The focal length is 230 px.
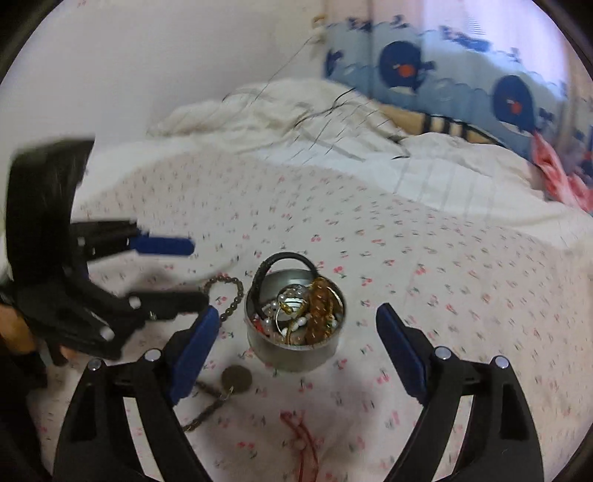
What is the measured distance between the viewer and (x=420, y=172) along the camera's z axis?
0.383m

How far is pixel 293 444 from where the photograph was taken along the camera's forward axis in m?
0.120

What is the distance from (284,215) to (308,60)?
2.592 feet

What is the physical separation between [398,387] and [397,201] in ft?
0.972

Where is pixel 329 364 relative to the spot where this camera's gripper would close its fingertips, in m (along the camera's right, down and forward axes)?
(0.025, 0.056, 0.043)

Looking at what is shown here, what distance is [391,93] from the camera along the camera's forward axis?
0.618 meters

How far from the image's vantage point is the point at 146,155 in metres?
0.414

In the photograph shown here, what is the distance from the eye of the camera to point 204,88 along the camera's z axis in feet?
1.983

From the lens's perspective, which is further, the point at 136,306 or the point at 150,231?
the point at 150,231

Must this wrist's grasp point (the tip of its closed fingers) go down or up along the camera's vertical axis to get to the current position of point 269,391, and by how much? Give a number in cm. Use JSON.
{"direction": "down", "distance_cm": 7.1}

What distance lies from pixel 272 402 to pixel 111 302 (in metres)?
0.130

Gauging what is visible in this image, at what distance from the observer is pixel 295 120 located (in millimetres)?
607

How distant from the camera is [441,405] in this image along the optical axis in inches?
1.82

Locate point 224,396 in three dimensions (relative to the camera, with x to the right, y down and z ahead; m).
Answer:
(-0.057, 0.113, 0.147)

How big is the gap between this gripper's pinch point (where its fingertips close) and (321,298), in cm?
6.1

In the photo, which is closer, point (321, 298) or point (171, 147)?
point (321, 298)

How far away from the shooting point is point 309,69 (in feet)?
2.315

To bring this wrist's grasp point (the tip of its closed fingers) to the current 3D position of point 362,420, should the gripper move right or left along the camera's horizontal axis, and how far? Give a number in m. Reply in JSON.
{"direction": "right", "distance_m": 0.046}

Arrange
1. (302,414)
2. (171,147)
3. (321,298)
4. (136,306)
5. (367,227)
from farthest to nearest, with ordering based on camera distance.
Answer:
1. (171,147)
2. (367,227)
3. (321,298)
4. (302,414)
5. (136,306)

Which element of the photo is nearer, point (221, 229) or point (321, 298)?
point (321, 298)

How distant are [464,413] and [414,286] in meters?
0.144

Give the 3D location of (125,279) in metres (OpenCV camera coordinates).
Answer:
(-0.225, 0.037, 0.240)

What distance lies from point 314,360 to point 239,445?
0.294ft

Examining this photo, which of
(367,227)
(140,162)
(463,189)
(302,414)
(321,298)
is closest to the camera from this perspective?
(302,414)

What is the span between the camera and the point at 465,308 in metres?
0.191

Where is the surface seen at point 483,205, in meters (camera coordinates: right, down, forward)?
(0.340, -0.085, 0.315)

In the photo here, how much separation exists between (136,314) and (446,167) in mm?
517
